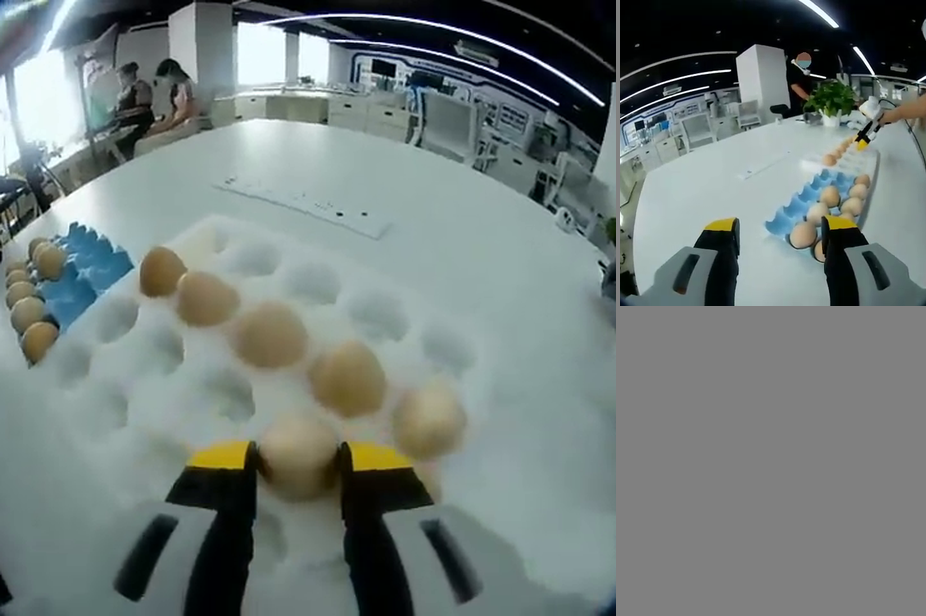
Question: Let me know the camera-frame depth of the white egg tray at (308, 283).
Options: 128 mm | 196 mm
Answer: 196 mm

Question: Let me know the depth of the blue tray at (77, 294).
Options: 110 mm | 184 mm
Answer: 184 mm

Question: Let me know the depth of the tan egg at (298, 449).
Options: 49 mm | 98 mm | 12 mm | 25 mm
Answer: 98 mm

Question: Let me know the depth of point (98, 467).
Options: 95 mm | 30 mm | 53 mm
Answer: 95 mm

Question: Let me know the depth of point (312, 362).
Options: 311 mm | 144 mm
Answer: 144 mm

